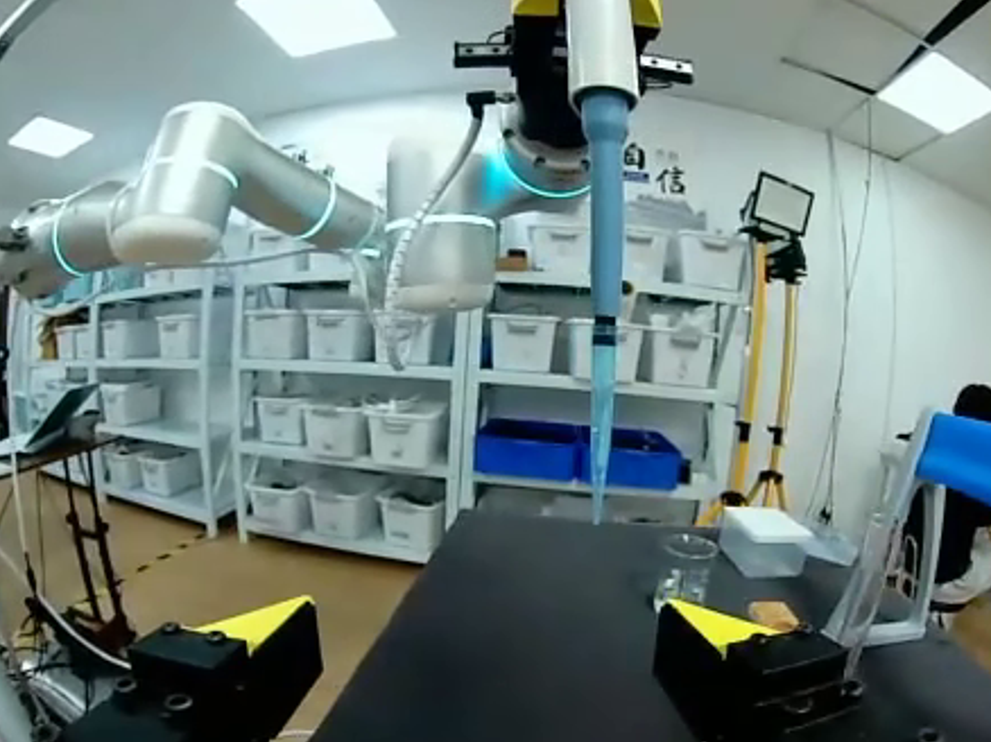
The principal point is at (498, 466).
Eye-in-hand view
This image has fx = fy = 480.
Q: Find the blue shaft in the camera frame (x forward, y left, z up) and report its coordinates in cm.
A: (13.0, -3.8, 11.2)
